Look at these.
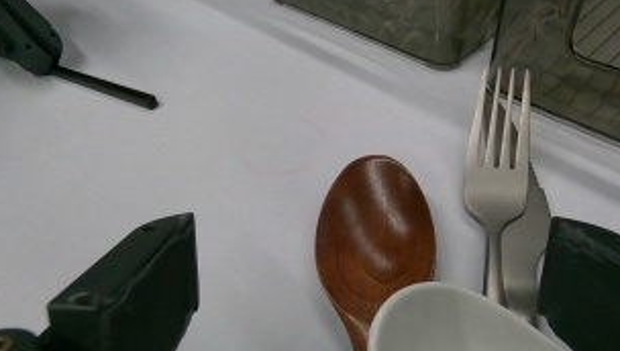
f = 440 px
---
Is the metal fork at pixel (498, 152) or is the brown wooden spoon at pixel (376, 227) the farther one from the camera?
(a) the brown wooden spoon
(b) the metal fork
(b)
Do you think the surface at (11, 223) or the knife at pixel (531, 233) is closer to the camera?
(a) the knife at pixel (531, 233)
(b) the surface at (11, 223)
(a)
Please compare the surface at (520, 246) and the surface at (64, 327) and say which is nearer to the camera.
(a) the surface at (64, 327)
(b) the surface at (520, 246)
(a)
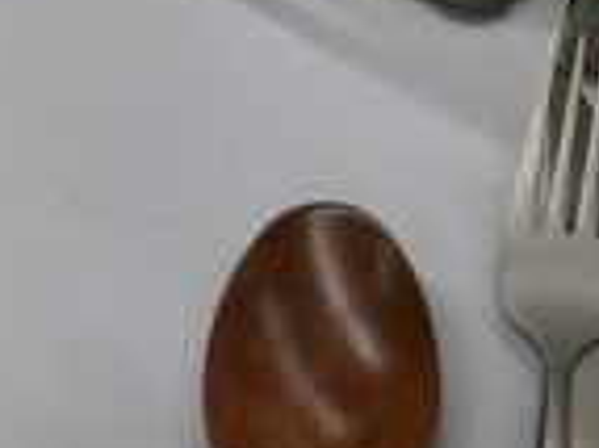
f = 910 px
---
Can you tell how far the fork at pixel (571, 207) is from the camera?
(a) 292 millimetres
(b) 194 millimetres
(b)
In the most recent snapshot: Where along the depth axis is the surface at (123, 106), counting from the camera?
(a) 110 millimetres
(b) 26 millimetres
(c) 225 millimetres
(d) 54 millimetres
(c)
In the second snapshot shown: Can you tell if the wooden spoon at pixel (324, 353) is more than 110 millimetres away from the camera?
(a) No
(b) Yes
(b)
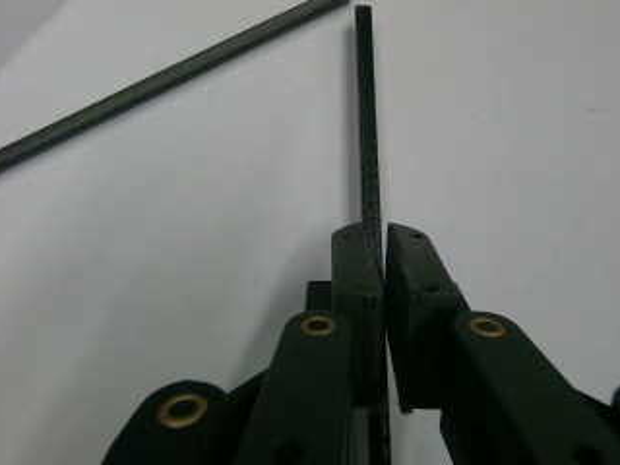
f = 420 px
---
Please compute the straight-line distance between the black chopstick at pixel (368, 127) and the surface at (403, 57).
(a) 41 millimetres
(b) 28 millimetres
(a)
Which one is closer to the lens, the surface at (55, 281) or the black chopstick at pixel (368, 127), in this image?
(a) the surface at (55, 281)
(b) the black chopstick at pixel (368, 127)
(a)
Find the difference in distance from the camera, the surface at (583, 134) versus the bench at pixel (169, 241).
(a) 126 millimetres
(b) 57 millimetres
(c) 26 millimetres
(c)
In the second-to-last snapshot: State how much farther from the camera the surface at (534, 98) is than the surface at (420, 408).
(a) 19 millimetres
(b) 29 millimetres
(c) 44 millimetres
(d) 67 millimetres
(d)
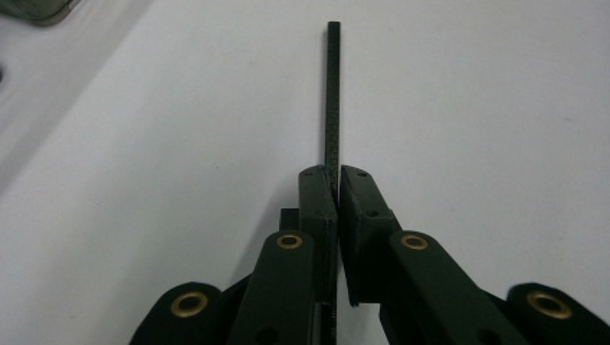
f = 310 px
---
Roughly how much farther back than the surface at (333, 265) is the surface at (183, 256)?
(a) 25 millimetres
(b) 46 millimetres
(a)
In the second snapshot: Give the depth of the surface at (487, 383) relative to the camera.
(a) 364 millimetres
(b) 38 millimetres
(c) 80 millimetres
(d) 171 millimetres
(d)
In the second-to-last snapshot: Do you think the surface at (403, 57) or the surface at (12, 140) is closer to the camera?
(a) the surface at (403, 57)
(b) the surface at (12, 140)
(b)
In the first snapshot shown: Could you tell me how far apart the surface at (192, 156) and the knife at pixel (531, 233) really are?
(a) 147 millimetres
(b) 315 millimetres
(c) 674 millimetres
(a)
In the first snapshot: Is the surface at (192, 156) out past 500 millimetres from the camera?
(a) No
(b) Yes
(a)
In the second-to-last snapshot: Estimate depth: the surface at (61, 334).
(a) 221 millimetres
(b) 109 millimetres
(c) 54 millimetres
(b)
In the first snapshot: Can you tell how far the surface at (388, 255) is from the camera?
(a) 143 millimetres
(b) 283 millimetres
(a)
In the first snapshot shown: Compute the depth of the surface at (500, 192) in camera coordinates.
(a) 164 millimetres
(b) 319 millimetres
(a)
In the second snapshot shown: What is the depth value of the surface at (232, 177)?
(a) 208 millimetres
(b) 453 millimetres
(a)
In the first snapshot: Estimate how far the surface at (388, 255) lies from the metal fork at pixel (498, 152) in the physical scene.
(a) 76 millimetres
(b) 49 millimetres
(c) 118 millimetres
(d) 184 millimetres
(a)
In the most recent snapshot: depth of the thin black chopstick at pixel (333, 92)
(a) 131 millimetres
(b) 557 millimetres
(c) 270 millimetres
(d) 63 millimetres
(a)
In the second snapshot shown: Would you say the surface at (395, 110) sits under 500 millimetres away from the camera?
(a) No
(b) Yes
(b)
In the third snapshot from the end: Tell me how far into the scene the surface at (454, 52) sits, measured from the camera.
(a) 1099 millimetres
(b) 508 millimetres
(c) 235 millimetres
(c)
